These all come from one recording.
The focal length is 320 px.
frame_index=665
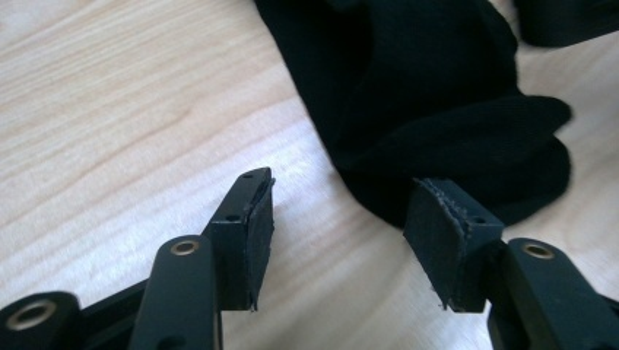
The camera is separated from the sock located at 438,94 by 10.2 centimeters.
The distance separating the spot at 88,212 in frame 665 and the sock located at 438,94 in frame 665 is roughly 12.5 centimeters.
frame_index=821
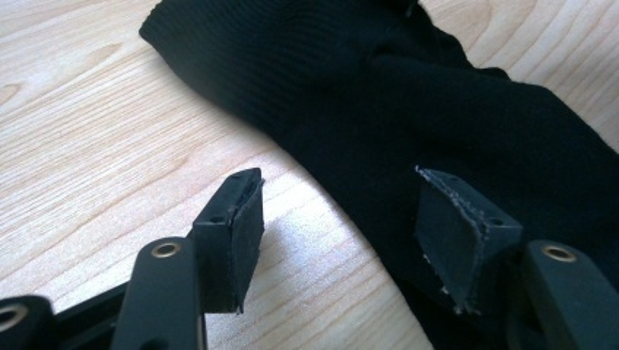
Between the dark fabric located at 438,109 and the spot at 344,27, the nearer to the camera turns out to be the dark fabric located at 438,109.
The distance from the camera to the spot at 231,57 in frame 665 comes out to 14.3 centimeters.
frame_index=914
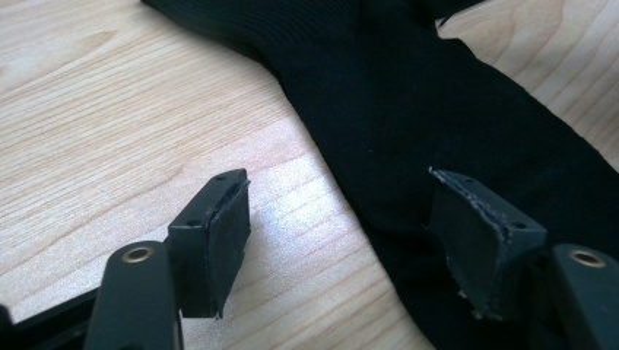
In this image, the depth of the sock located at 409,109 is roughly 11.5 centimeters.
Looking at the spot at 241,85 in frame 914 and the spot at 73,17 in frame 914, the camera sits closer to the spot at 241,85 in frame 914.
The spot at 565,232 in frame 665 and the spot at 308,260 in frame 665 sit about 9.3 centimeters from each other.
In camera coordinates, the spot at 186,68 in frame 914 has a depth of 14.6 centimeters.
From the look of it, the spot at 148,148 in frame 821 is 13.3 centimeters from the camera.
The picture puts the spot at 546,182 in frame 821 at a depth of 9.5 centimeters.
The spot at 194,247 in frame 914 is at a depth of 6.6 centimeters.
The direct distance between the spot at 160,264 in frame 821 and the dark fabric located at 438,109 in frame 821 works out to 9.0 centimeters.
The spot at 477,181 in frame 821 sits 10.1 centimeters from the camera.
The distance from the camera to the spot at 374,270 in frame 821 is 10.1 centimeters.
